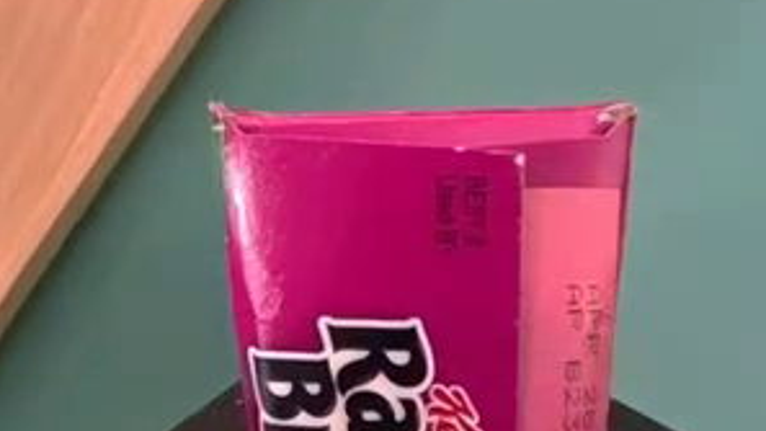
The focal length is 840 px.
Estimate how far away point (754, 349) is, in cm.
24.0
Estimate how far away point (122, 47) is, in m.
0.211
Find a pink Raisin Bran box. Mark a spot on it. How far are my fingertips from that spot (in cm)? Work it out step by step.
Where the fingertips would meet: at (412, 415), depth ≈ 11.0 cm
Pink Raisin Bran box: at (426, 223), depth ≈ 7.7 cm
Forward = object depth - fingertip depth = 7.7 - 11.0 = -3.3 cm
Right of the fingertips ≈ -0.2 cm
Down from the fingertips ≈ -2.3 cm
Straight-line distance = √(forward² + right² + down²) = √((-3.3)² + (-0.2)² + (-2.3)²) = 4.0 cm
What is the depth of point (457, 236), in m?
0.077
